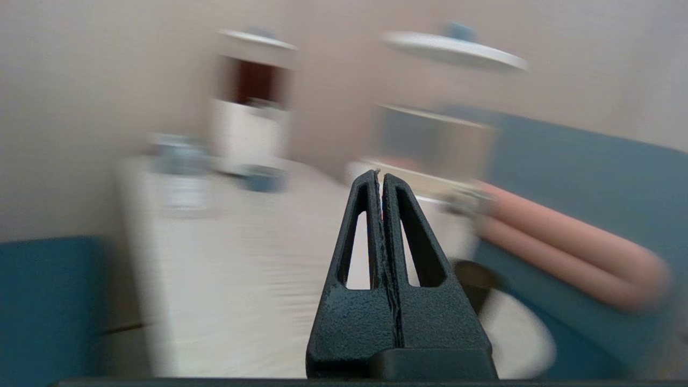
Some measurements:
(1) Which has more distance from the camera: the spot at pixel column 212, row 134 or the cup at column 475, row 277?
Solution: the spot at pixel column 212, row 134
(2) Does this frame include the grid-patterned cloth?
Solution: no
